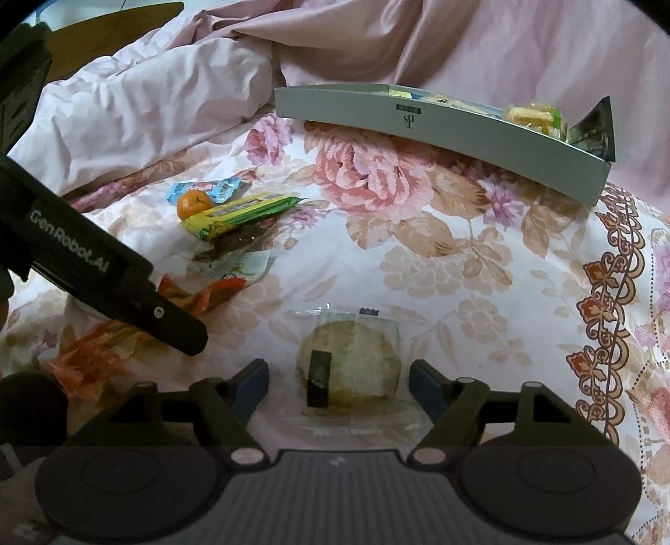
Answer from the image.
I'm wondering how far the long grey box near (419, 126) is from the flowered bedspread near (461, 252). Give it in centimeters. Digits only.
10.9
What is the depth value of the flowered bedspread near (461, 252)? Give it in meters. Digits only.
0.231
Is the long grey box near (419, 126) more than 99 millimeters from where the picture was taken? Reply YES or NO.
YES
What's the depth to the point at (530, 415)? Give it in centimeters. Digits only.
6.5
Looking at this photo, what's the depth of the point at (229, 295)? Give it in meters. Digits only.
0.200
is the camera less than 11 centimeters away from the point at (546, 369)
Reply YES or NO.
NO
